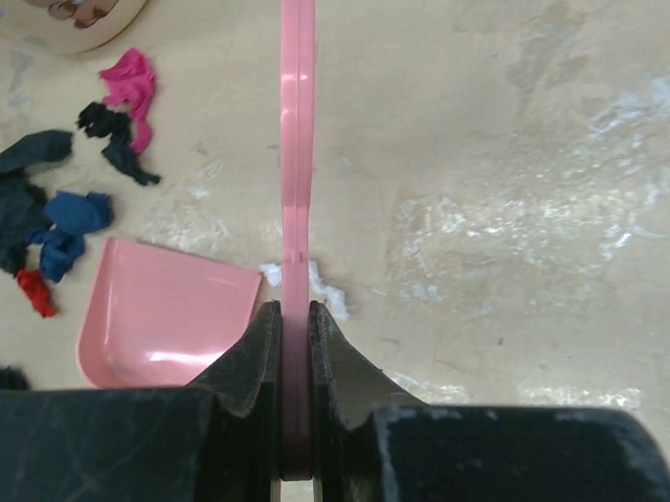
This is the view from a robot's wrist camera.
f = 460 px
<question>What distance is the surface at (633, 318) from the camera at?</question>
<answer>29.5 centimeters</answer>
<question>How much distance lies between the surface at (351, 289) and the surface at (337, 212), point to point?</question>
<answer>5.8 centimeters</answer>
<question>Not the pixel distance, the real one: how far is the surface at (633, 318) from the surface at (218, 293)?</question>
<answer>29.3 centimeters</answer>
<question>How far back from the lens is the surface at (351, 289)?</question>
<answer>34.2 centimeters</answer>
